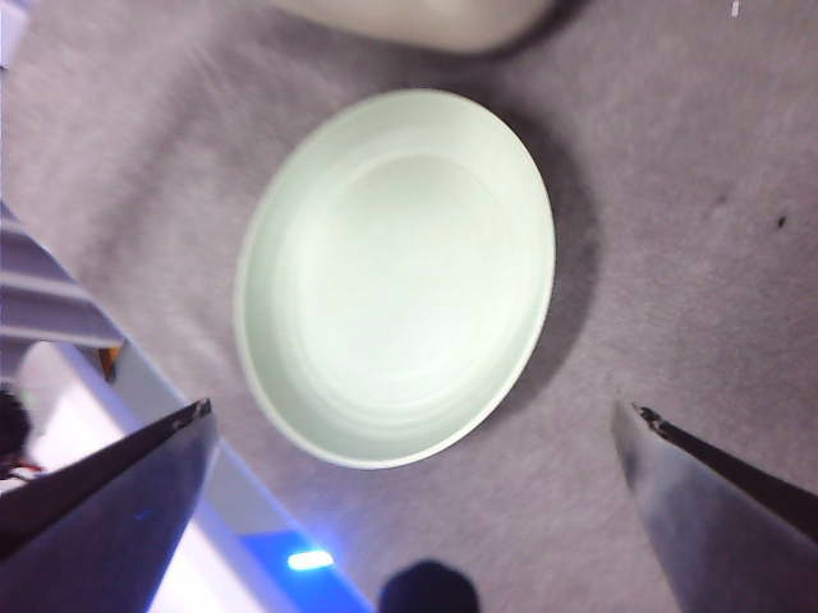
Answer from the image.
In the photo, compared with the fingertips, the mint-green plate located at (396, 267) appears higher.
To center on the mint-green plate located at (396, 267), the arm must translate left.
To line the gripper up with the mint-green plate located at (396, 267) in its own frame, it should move 0.012 m to the left and 0.025 m down.
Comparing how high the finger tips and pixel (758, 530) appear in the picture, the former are higher.
